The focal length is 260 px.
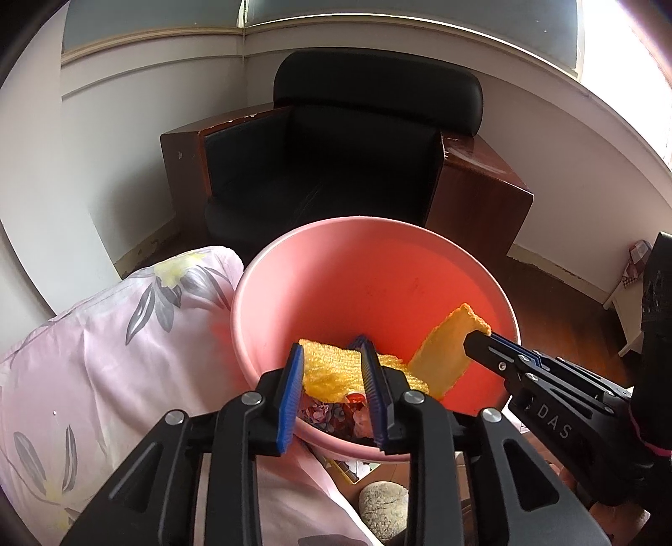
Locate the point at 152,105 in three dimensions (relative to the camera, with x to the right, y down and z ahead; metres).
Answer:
(-0.727, -0.721, 0.655)

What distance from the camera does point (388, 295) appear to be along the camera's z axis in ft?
1.008

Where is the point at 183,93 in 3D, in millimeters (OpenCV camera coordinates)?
(-656, -838, 755)

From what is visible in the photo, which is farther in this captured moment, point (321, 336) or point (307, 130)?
point (307, 130)

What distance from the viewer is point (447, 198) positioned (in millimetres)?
401

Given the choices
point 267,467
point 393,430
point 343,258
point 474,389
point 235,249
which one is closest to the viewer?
point 393,430

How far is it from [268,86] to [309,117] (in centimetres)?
55.1

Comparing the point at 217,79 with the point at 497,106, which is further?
the point at 217,79

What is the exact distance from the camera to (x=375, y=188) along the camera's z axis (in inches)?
27.75

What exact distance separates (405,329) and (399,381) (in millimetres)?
245

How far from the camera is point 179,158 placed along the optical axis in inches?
21.54

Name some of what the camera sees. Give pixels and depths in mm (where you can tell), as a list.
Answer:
- floral pink pillow (105, 357)
- black armchair (357, 159): 819 mm
- peel (444, 348): 163 mm
- yellow foam net (331, 371)
- pink bin (378, 269): 287 mm
- stone (382, 504): 380 mm

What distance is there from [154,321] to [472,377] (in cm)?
28.2

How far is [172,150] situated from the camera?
1.754ft

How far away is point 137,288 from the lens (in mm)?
196

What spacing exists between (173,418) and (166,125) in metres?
1.212

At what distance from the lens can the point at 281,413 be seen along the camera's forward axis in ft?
0.234

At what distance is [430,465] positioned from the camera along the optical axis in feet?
0.155
